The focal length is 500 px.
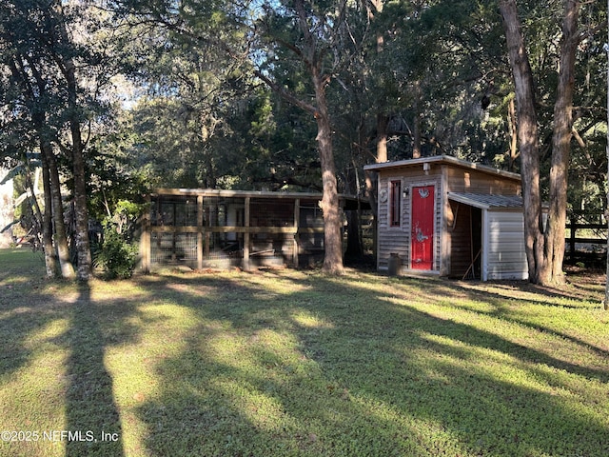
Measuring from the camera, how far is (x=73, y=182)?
1140 cm

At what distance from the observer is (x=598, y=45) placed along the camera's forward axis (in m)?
12.4

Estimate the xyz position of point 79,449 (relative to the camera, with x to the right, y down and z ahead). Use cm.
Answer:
(-143, 140, 319)

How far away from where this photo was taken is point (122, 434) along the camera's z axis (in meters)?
3.38

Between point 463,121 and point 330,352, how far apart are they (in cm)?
1612

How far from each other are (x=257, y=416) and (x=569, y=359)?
3401mm

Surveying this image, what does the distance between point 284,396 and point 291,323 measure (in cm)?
279

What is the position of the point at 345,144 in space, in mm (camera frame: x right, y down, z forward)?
(1531, -3114, 18609)

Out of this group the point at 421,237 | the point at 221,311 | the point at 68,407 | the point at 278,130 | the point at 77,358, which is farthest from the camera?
the point at 278,130

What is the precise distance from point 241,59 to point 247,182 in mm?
7579

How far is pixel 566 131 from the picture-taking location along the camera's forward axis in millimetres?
10766

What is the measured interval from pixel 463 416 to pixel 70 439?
273 cm

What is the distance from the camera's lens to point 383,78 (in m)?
13.9

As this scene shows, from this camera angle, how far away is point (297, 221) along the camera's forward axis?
14586mm

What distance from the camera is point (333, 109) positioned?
704 inches

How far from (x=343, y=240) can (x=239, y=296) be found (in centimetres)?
970

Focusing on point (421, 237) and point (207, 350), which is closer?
point (207, 350)

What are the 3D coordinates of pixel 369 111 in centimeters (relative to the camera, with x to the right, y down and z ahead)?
(206, -368, 1588)

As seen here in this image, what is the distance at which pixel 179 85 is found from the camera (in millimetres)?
20531

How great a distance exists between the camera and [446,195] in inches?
490

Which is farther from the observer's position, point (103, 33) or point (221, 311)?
point (103, 33)

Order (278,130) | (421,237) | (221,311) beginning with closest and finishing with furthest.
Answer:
(221,311) < (421,237) < (278,130)

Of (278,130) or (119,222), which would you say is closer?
(119,222)
